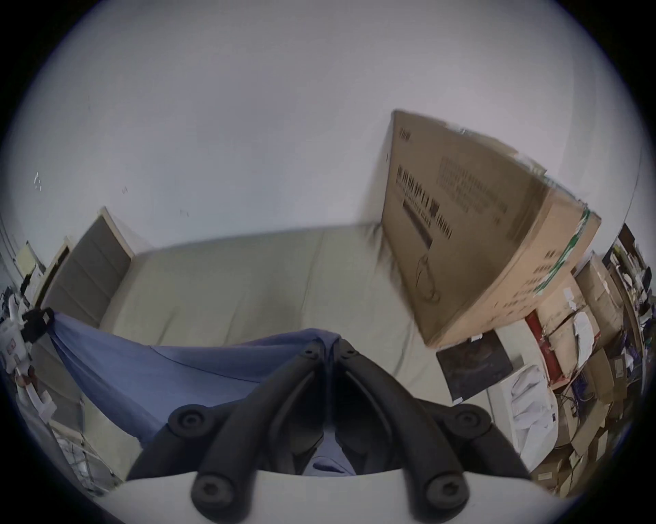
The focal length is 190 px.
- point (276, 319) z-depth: 556 mm.
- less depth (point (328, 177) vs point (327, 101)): Point (327, 101).
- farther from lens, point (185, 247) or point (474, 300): Point (185, 247).
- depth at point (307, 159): 657 mm.
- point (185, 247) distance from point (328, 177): 782 mm.
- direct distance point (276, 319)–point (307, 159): 571 mm.
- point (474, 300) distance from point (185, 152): 1015 mm.
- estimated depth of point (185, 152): 547 mm.
